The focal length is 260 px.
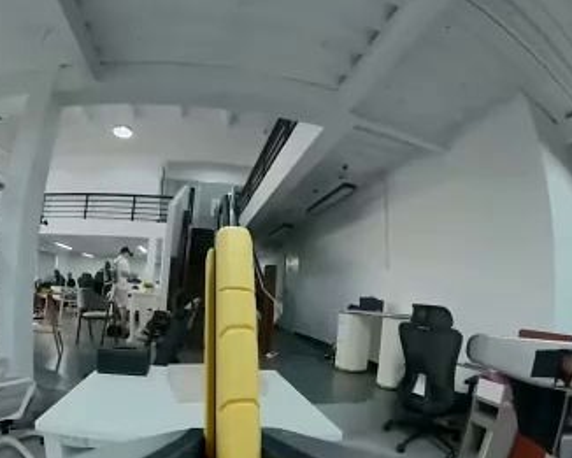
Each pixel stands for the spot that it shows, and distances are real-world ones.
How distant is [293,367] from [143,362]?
2587 millimetres

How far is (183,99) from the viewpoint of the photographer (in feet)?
6.553

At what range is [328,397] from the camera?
2.057 metres

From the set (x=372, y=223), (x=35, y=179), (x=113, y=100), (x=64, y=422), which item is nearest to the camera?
(x=64, y=422)

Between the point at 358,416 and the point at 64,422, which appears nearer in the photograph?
the point at 64,422

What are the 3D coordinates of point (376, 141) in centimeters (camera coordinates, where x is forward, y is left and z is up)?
(306.0, -101.2, 98.7)

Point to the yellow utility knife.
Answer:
[232, 436]

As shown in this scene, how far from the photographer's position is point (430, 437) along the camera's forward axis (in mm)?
1763

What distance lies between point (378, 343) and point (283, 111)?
2870 mm

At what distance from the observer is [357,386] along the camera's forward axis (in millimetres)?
2413

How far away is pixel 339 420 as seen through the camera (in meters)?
1.893

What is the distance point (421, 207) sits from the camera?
3.020 m

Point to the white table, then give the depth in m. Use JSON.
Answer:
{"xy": [113, 413], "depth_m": 0.472}

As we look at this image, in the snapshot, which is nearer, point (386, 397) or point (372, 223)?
point (386, 397)

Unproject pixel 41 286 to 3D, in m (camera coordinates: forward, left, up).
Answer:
(2.091, 2.674, -0.499)

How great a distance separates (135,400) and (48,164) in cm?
201.1

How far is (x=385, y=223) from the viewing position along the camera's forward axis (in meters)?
3.576

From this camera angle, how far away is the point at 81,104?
1785 mm

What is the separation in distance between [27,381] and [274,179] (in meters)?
3.680
